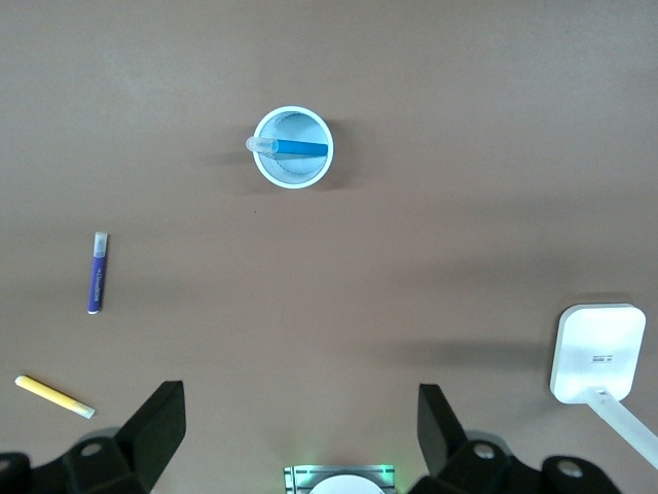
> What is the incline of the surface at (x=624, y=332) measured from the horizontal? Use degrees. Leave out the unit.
1
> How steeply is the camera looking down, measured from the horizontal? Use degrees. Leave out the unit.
73
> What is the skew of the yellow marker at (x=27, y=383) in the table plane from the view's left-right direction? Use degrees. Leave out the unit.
31
